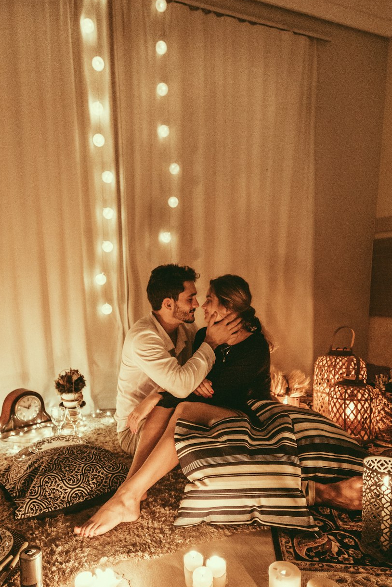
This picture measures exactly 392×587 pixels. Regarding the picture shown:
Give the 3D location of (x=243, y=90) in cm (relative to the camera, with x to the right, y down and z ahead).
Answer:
(33, -143, 311)

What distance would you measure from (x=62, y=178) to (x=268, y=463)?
2042mm

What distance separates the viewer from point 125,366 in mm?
2095

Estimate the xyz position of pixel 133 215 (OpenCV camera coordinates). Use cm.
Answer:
(-41, -50, 283)

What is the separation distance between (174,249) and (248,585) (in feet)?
7.00

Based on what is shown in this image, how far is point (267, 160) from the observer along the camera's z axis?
3.22 metres

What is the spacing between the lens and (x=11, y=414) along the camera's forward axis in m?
2.30

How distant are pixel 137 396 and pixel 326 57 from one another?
297cm

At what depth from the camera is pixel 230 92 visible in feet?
10.1

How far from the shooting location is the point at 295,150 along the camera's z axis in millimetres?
3294

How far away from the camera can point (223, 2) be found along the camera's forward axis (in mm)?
3046

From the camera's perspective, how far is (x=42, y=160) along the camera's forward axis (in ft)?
8.51

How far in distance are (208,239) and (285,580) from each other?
7.63ft

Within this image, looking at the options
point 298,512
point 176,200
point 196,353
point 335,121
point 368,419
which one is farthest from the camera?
point 335,121

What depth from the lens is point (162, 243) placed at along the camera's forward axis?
9.62ft

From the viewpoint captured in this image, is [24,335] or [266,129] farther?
[266,129]

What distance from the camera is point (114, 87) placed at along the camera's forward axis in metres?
2.77

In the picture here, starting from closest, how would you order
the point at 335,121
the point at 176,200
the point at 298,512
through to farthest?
the point at 298,512 < the point at 176,200 < the point at 335,121

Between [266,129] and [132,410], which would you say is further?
[266,129]

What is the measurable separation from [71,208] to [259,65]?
5.58ft

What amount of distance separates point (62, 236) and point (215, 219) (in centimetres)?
107

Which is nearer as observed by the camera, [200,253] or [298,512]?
[298,512]

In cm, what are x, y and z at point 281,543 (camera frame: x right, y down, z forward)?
(29, 83, 138)
